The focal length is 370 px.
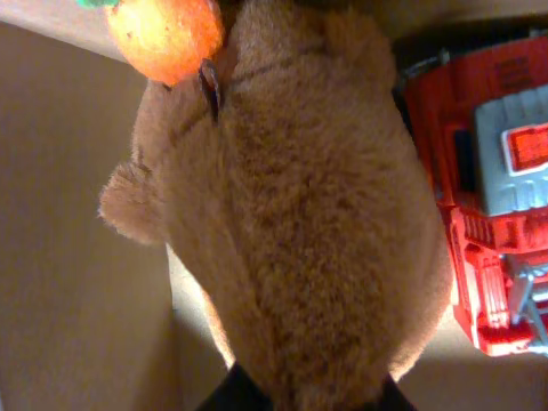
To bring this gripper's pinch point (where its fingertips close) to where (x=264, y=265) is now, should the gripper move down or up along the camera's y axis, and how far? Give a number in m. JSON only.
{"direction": "up", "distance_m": 0.023}

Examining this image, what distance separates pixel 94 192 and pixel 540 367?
197 mm

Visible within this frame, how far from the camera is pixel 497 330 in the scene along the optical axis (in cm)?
11.4

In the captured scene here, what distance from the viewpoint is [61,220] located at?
11.3 centimetres

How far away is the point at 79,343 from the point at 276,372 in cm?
8.3

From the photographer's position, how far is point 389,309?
73 millimetres

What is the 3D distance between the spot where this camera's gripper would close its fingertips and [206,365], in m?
0.109

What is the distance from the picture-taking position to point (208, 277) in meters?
0.080

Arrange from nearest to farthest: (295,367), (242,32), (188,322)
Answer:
1. (295,367)
2. (242,32)
3. (188,322)

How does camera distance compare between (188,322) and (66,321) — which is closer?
(66,321)

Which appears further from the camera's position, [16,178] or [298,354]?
[16,178]

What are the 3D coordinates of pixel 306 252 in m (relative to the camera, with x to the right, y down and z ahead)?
(0.007, 0.009, 0.073)

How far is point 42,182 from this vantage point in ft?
0.349

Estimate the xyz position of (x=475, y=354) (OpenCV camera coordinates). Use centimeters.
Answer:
(9.1, 6.8, 16.0)

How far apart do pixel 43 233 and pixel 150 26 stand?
6.4cm

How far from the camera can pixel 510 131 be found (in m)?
0.085

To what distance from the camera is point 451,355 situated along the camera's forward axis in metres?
0.162

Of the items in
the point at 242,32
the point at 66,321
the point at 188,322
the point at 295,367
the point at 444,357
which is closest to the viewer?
the point at 295,367

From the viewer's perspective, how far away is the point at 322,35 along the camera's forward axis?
89 mm

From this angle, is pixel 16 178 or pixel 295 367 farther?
pixel 16 178

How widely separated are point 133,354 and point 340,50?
13.3 centimetres

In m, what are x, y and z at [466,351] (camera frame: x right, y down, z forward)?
(0.087, 0.066, 0.160)

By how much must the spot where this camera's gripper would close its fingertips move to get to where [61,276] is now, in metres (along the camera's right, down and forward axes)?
(-0.070, -0.014, 0.018)

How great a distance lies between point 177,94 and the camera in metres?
0.090

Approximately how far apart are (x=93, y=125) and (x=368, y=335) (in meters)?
0.109

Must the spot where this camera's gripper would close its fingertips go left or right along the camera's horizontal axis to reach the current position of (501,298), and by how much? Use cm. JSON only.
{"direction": "right", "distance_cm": 6.4}

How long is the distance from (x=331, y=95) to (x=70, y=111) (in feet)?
0.267
